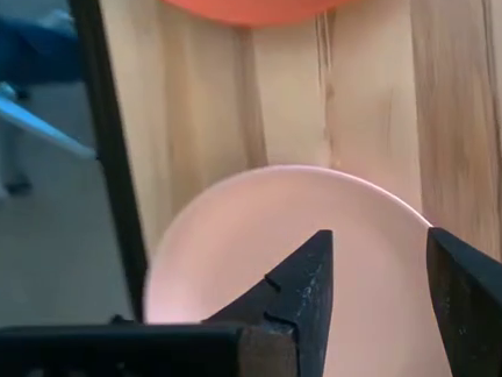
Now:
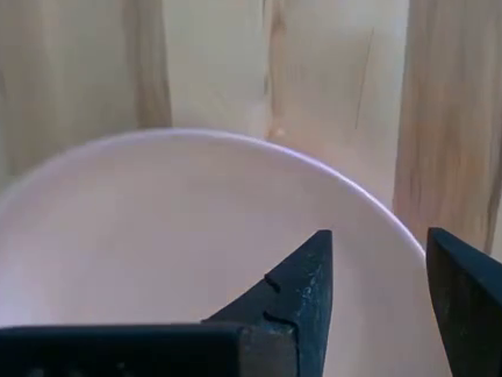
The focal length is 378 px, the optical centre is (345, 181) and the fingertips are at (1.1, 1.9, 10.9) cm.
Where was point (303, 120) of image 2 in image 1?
[353, 153]
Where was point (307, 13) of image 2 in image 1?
[349, 83]
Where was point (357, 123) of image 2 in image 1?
[389, 151]
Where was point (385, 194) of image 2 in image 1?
[415, 201]
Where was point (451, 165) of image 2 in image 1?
[462, 174]
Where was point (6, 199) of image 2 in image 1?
[170, 230]
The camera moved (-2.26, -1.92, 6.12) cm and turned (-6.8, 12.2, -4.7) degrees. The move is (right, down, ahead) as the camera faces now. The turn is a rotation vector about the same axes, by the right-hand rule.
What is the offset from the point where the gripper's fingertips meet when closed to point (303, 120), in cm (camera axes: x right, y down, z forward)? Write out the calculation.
Match in image 1: (353, 153)
Lens distortion: small
Corrected for the turn = (353, 153) rotated by (6.8, -12.2, 4.7) degrees = (275, 104)
Parallax in x = 275 − 303 = -28 px
Pixels from centre = 275 − 345 = -70 px
Depth = (focal length × move right − pixels from centre × move ahead) / parallax = (378 × (-2.26) − (-70) × 6.12) / (-28) = (-854.28 − (-428.4)) / (-28) = -425.88 / (-28) = 15.2 cm
Right of the camera = (x − centre x) × depth / focal length = (303 − 345) × 15.2 / 378 = -1.7 cm
Down from the camera = (y − centre y) × depth / focal length = (120 − 181) × 15.2 / 378 = -2.5 cm
Offset = (right, down, depth) − fingertips = (-1.7, -2.5, 15.2) − (1.1, 1.9, 10.9) = (-2.8, -4.4, 4.3) cm
Between the fingers? no
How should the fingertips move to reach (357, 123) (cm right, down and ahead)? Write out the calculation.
Match in image 1: (389, 151)
Lens distortion: small
Corrected for the turn = (389, 151) rotated by (6.8, -12.2, 4.7) degrees = (312, 106)
Parallax in x = 312 − 357 = -45 px
Pixels from centre = 312 − 345 = -33 px
Depth = (focal length × move right − pixels from centre × move ahead) / parallax = (378 × (-2.26) − (-33) × 6.12) / (-45) = (-854.28 − (-201.96)) / (-45) = -652.32 / (-45) = 14.5 cm
Right of the camera = (x − centre x) × depth / focal length = (357 − 345) × 14.5 / 378 = 0.5 cm
Down from the camera = (y − centre y) × depth / focal length = (123 − 181) × 14.5 / 378 = -2.2 cm
Offset = (right, down, depth) − fingertips = (0.5, -2.2, 14.5) − (1.1, 1.9, 10.9) = (-0.6, -4.1, 3.6) cm
Between the fingers? no
